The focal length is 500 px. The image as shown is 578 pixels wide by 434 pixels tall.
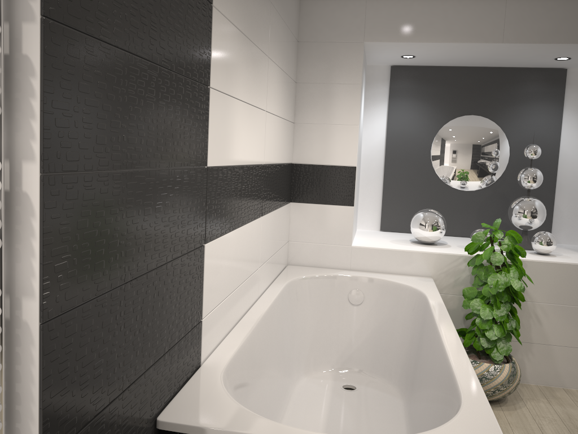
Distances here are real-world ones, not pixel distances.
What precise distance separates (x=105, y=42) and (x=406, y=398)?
2.63 metres

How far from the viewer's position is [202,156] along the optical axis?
1.73 metres

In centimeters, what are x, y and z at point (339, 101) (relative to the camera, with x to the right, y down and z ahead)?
(35, -68, 345)

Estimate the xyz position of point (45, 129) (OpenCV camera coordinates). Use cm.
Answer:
(-44, -13, 91)

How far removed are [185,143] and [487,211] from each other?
323 cm

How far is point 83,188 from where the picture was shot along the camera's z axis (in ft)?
3.41

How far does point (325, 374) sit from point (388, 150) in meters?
1.91

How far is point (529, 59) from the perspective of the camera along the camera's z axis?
3.67m

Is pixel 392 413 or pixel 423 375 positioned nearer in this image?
pixel 423 375

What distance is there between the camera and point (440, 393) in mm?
2054

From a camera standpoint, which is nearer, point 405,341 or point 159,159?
point 159,159

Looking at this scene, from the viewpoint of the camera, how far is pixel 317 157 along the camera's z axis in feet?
11.5

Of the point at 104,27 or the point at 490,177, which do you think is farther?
the point at 490,177

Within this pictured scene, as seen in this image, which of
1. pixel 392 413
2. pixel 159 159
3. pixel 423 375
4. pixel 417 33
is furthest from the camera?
pixel 417 33

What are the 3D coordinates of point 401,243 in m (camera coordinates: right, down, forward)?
(0.83, 0.32, 3.73)

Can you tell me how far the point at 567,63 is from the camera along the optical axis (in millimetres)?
3765

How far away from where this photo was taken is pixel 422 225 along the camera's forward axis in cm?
364

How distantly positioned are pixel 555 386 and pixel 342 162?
2.07 m

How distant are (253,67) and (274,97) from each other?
1.68 ft

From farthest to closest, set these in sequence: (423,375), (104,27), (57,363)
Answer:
(423,375) → (104,27) → (57,363)

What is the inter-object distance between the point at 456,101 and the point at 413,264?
1.49 m

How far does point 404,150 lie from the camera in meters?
4.20

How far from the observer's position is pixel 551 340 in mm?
3332
